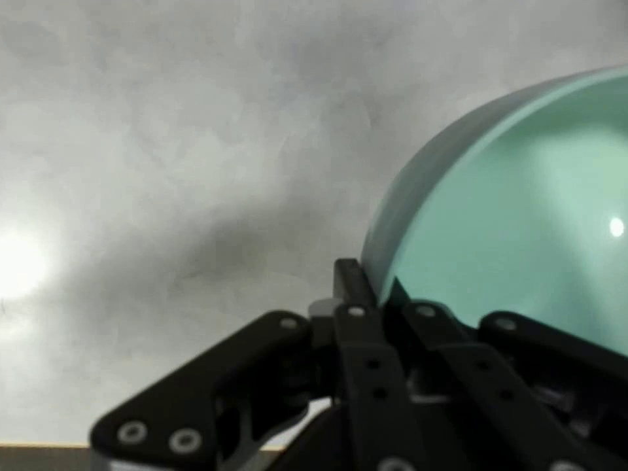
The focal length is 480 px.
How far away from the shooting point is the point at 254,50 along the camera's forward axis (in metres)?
0.373

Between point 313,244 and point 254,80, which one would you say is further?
point 313,244

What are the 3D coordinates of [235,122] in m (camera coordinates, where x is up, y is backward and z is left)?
(0.093, -0.391, 0.065)

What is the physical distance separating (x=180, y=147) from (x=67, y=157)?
0.311ft

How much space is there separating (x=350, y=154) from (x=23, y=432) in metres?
0.438

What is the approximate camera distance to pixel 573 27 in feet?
1.285

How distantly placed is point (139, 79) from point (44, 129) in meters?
0.090

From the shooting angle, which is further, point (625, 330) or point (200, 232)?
point (200, 232)

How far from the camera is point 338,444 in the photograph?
0.085m

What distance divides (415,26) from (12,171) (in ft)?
1.143

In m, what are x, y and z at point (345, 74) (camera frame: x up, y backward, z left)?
(0.128, -0.386, -0.025)

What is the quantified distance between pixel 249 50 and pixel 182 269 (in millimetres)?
199

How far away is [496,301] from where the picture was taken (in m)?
0.212

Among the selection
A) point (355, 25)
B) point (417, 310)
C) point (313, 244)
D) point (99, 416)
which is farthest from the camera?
point (99, 416)

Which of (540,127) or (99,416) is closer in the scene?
(540,127)

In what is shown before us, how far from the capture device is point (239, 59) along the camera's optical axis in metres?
0.374

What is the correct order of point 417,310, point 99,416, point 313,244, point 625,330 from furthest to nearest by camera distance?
point 99,416 > point 313,244 > point 625,330 > point 417,310

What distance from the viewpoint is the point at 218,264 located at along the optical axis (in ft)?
1.428

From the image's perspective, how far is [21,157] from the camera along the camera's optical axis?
0.384 meters

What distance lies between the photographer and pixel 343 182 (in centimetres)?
41.9

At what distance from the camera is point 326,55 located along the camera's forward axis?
0.380 m

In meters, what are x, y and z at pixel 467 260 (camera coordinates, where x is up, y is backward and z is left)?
(-0.010, -0.204, -0.063)

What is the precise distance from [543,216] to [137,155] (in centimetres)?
31.1
